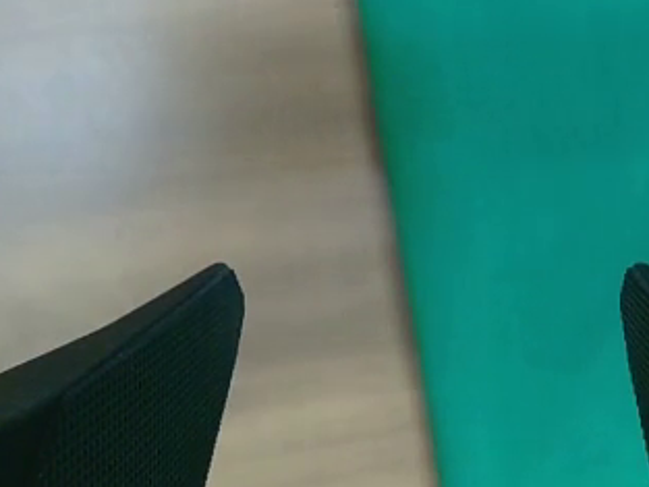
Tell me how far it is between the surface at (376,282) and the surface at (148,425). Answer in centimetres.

11.2 cm.

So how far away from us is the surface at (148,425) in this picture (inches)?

4.5 in.

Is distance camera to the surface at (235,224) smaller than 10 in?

Yep.

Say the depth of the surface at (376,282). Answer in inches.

8.6 in.

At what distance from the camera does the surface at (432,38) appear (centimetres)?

18.6 cm.

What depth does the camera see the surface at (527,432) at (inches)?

9.8 in.

